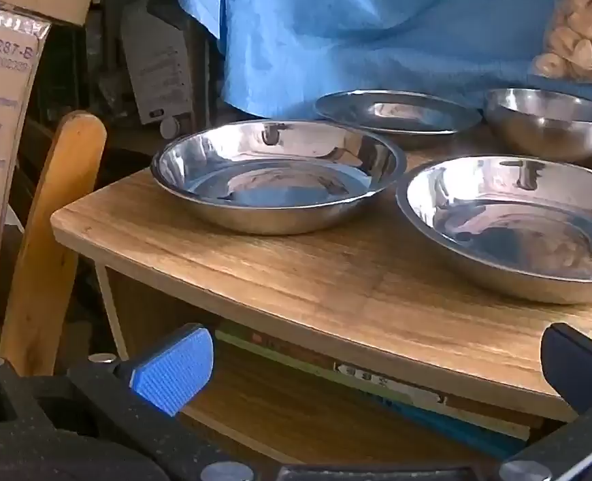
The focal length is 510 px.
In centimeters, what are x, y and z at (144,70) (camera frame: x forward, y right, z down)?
(60.0, -19.7, -20.9)

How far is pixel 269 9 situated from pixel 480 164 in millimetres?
288

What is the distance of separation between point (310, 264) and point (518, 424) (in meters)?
0.13

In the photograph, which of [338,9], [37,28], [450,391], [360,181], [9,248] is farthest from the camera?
[338,9]

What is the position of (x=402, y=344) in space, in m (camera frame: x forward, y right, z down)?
(0.212, 0.045, 0.045)

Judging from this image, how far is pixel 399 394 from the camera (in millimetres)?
217

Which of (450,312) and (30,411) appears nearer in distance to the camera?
(30,411)

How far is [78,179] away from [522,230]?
13.99 inches

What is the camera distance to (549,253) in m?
0.26

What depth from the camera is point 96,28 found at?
0.69 meters

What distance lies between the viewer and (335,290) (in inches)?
9.82

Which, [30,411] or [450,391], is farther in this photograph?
[450,391]

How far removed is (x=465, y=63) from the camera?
0.49m

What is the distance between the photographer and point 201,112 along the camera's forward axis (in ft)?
1.62

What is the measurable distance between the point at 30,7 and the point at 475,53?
0.46 meters

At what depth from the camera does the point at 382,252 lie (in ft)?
0.92

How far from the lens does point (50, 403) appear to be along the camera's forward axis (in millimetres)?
81

